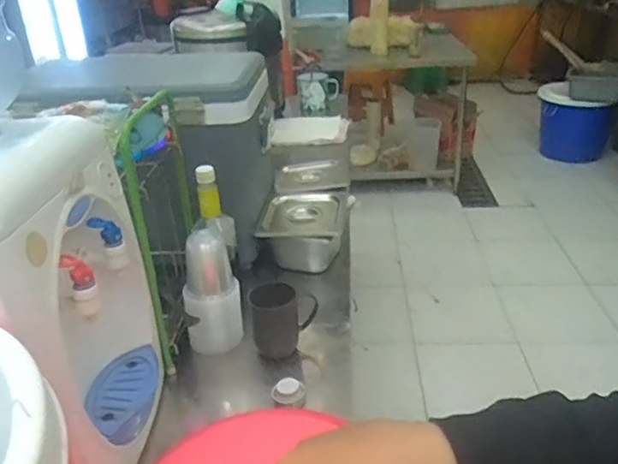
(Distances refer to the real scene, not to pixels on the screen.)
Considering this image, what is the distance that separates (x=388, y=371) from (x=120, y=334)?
132.2 cm

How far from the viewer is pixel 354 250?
271.3 centimetres

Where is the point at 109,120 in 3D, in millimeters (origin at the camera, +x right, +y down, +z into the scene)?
(-279, -156, 801)

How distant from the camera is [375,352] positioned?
202.3 centimetres

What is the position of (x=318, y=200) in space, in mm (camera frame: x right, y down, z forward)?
(20, -63, 1166)

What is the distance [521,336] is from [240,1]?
1490 mm

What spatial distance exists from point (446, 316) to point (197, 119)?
148.1 cm

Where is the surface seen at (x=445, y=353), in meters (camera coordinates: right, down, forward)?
(0.498, 0.445, 2.094)

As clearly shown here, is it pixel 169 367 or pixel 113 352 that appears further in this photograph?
pixel 169 367

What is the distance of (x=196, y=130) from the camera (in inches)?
39.23

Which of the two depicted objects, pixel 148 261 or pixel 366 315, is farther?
pixel 366 315

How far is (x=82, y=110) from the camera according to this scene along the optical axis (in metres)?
0.789

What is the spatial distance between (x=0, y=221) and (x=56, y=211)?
0.080 meters

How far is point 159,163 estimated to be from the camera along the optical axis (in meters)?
0.855

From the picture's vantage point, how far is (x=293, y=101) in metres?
2.274

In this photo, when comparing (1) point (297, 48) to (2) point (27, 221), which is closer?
(2) point (27, 221)

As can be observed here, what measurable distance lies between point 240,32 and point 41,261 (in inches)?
55.73

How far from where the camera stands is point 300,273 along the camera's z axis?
1132mm

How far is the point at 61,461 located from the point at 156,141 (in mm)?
592

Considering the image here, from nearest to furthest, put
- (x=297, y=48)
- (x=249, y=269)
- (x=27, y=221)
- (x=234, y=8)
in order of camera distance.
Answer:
(x=27, y=221), (x=249, y=269), (x=234, y=8), (x=297, y=48)

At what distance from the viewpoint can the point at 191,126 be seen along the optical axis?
3.253ft

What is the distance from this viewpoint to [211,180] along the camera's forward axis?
95.3cm

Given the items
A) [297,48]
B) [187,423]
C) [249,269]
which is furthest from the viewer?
[297,48]
